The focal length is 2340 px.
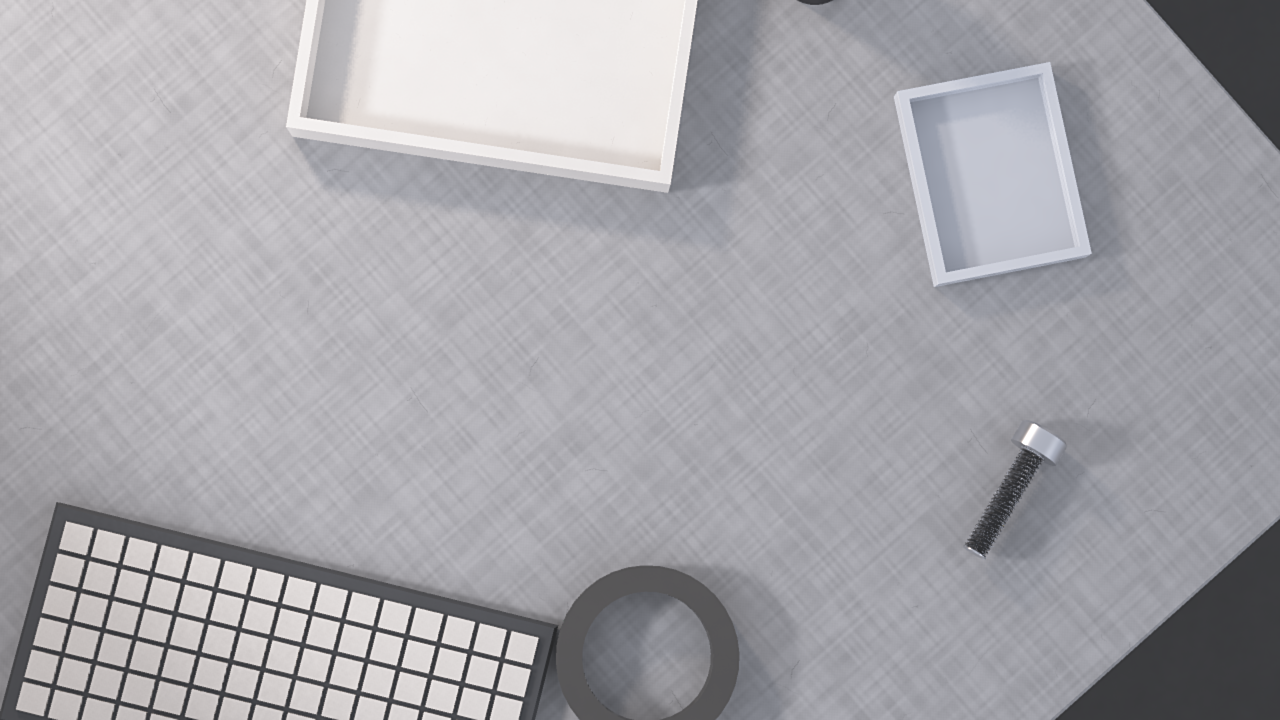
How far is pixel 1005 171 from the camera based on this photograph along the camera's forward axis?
1406mm

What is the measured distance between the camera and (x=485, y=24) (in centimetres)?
140.4

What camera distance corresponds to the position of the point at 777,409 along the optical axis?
139.3cm

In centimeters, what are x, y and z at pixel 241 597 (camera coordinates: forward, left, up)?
(135.9, 23.1, -13.8)

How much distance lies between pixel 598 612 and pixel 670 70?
1.072 ft

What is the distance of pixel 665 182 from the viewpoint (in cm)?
137.1

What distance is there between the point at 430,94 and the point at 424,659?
0.335m

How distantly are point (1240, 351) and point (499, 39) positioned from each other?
482mm

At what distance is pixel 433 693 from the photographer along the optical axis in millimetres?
1355

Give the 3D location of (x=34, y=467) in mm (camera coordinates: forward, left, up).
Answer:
(1376, 356, -63)

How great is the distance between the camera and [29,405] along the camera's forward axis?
4.524ft

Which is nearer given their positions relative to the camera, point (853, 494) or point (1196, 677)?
point (853, 494)

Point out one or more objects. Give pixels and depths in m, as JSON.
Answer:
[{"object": "bolt", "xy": [1015, 482], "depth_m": 1.372}, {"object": "keyboard", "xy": [252, 637], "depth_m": 1.354}]

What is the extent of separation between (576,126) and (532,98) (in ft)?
0.103

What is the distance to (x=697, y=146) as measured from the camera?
1.405 metres

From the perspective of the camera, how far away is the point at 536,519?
138.2 cm

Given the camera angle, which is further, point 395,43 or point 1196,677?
point 1196,677
